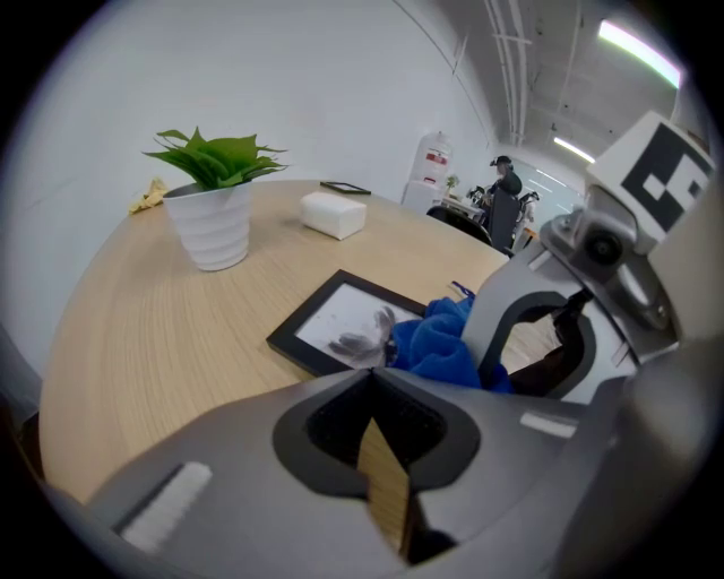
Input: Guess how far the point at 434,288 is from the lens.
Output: I'd say 9.3 in.
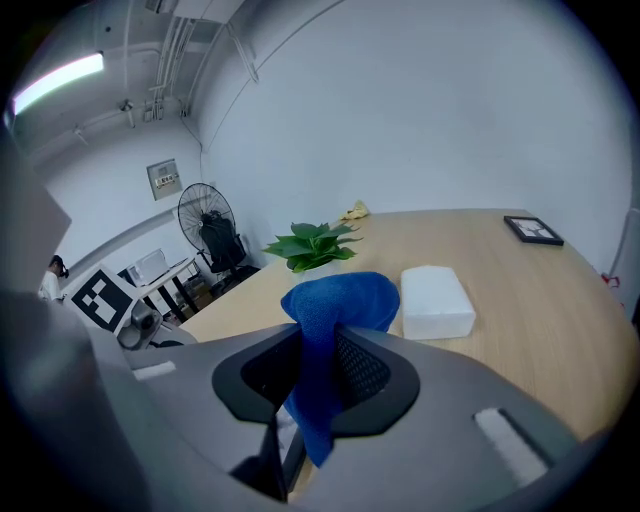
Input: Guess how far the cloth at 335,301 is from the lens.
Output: I'd say 4.1 in.
